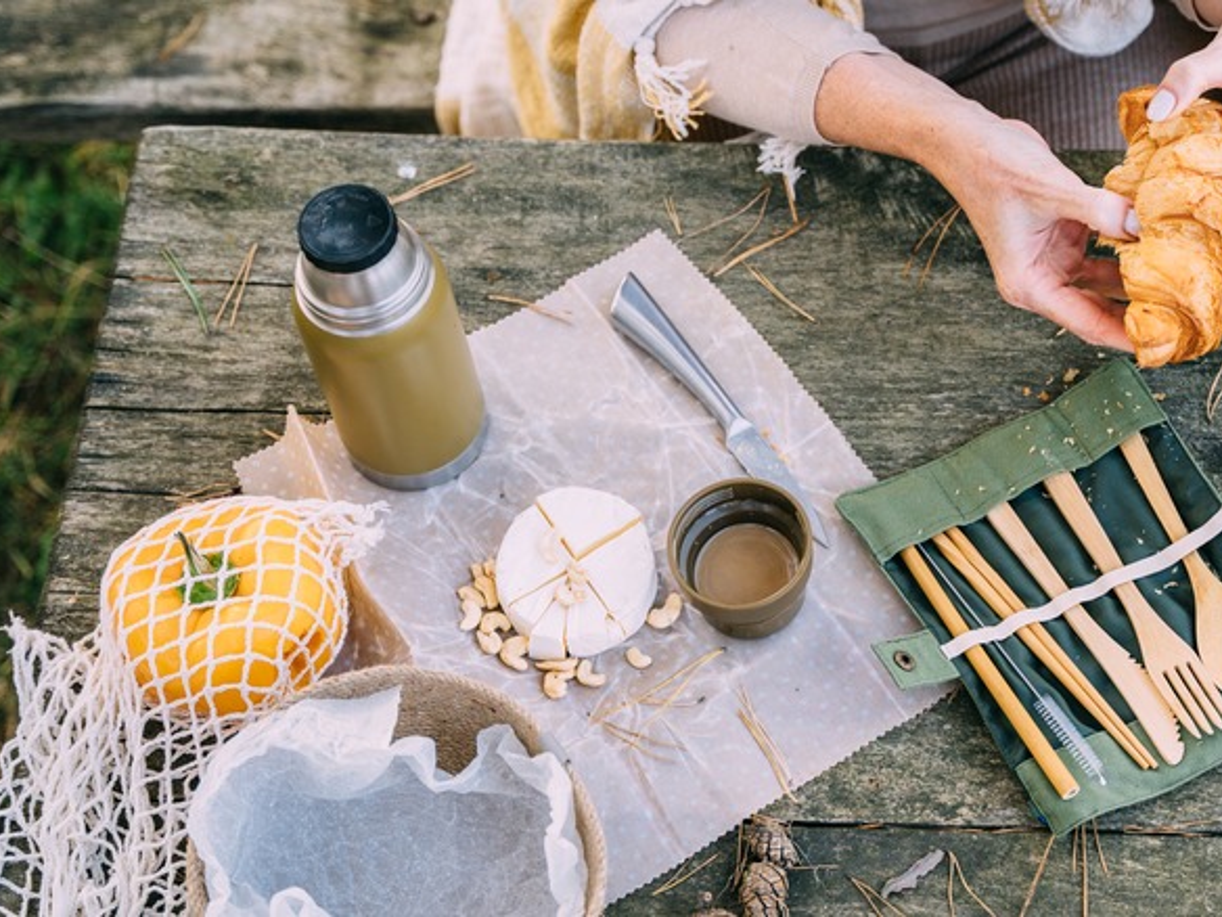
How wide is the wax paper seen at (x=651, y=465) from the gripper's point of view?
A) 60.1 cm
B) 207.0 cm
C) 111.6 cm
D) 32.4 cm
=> D
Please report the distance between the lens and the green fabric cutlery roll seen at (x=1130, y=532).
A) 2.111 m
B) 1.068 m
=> B
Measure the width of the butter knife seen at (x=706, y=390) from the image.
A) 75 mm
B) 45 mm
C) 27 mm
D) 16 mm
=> D
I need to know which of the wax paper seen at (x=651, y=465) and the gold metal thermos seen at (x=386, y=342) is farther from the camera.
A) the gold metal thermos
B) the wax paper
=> B
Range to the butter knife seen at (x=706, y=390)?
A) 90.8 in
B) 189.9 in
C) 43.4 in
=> C
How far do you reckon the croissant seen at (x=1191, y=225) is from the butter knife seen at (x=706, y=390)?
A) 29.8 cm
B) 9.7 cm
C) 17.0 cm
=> A
